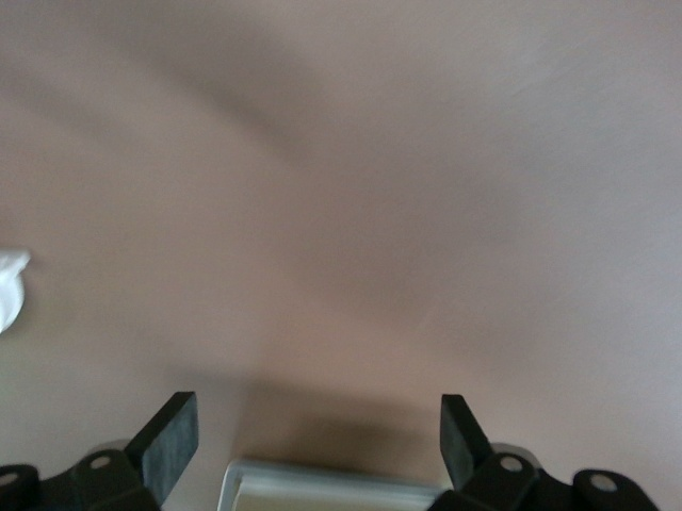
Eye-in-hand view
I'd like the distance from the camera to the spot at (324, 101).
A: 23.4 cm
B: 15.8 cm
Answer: A
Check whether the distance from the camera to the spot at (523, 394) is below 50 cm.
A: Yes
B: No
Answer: A
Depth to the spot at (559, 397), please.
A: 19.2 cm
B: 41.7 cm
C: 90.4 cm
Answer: B
